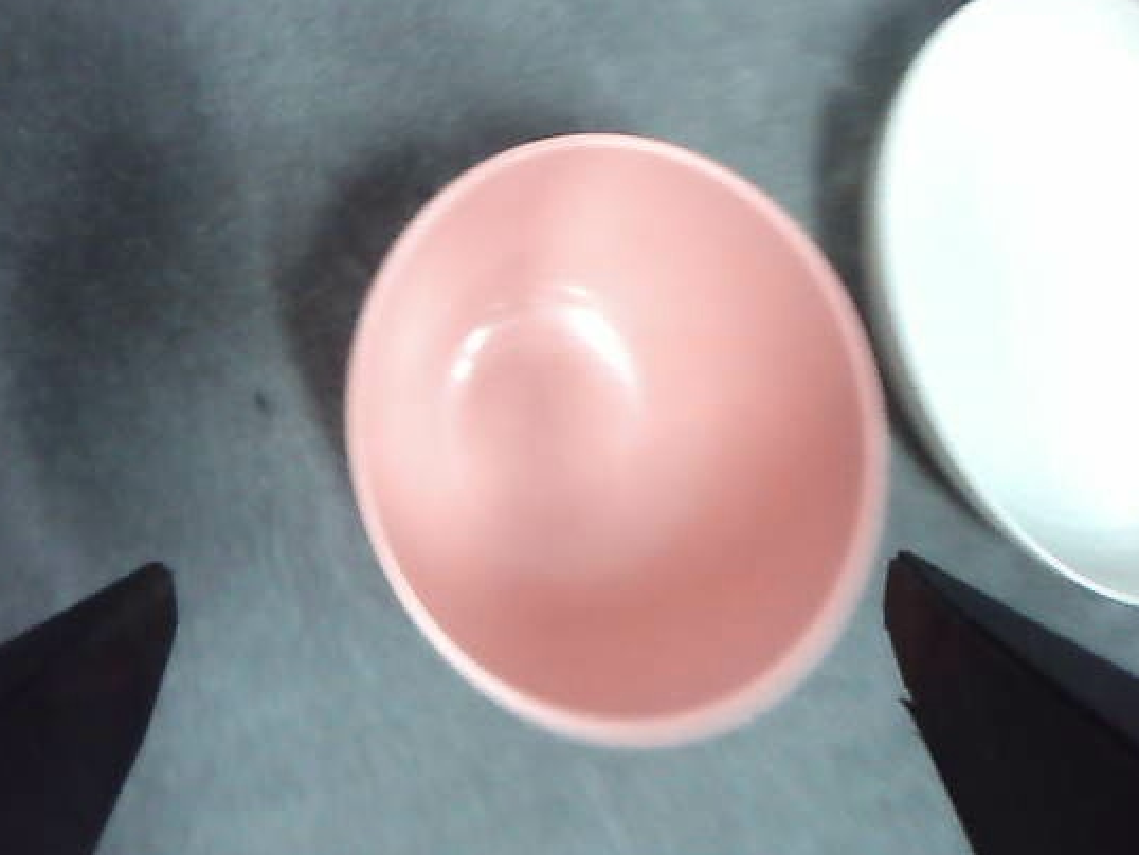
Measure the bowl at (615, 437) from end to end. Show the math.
Physical size ≈ 12.1 cm
Opposite edges: (538, 143), (696, 736)
Size in the image = √((696 - 538)² + (736 - 143)²) = 614 px
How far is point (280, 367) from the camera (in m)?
0.225
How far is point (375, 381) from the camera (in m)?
0.188
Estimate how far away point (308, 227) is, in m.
0.233
